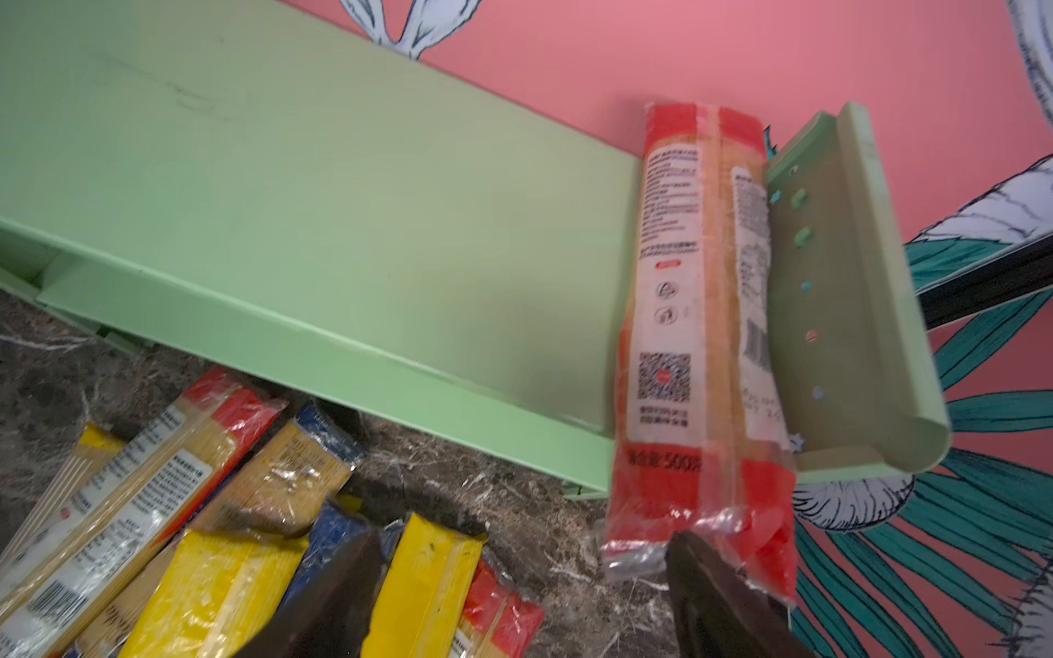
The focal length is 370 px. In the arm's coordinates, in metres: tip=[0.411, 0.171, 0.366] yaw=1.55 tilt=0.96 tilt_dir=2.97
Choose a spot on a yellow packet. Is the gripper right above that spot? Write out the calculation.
Yellow packet: pixel (436, 556)
Where the gripper would land: (452, 548)
Offset right in the image ~ -0.015 m
Offset up in the image ~ -0.006 m
Image right, in the arm's axes = (cos(yaw), sin(yaw)) = (cos(1.55), sin(1.55)) = (0.021, 1.000)
Image up, in the arm's axes = (-sin(yaw), cos(yaw)) = (-1.000, 0.021)
Move = offset right * image right + offset up * image up = -0.015 * (0.021, 1.000) + (-0.006) * (-1.000, 0.021) = (0.006, -0.015) m
Goal = tip + move = (0.411, 0.171) + (0.006, -0.015) = (0.417, 0.156) m
Length of the move = sqrt(0.006**2 + (-0.015)**2) = 0.016 m
Lined up (within 0.02 m)? 0.016 < 0.02, so yes
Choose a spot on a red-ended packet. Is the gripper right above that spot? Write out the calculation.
Red-ended packet: pixel (703, 458)
Where the gripper would land: (452, 548)
Offset right in the image ~ 0.084 m
Offset up in the image ~ 0.031 m
Image right, in the arm's axes = (cos(yaw), sin(yaw)) = (cos(1.55), sin(1.55)) = (0.021, 1.000)
Image up, in the arm's axes = (-sin(yaw), cos(yaw)) = (-1.000, 0.021)
Move = offset right * image right + offset up * image up = 0.084 * (0.021, 1.000) + 0.031 * (-1.000, 0.021) = (-0.029, 0.085) m
Goal = tip + move = (0.411, 0.171) + (-0.029, 0.085) = (0.382, 0.256) m
Length of the move = sqrt((-0.029)**2 + 0.085**2) = 0.090 m
Lined up (within 0.02 m)? 0.090 >= 0.02, so no
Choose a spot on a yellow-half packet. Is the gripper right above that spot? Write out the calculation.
Yellow-half packet: pixel (228, 577)
Where the gripper would land: (452, 548)
Offset right in the image ~ -0.174 m
Offset up in the image ~ -0.018 m
Image right, in the arm's axes = (cos(yaw), sin(yaw)) = (cos(1.55), sin(1.55)) = (0.021, 1.000)
Image up, in the arm's axes = (-sin(yaw), cos(yaw)) = (-1.000, 0.021)
Move = offset right * image right + offset up * image up = -0.174 * (0.021, 1.000) + (-0.018) * (-1.000, 0.021) = (0.014, -0.174) m
Goal = tip + move = (0.411, 0.171) + (0.014, -0.174) = (0.425, -0.003) m
Length of the move = sqrt(0.014**2 + (-0.174)**2) = 0.175 m
Lined up (within 0.02 m)? 0.175 >= 0.02, so no
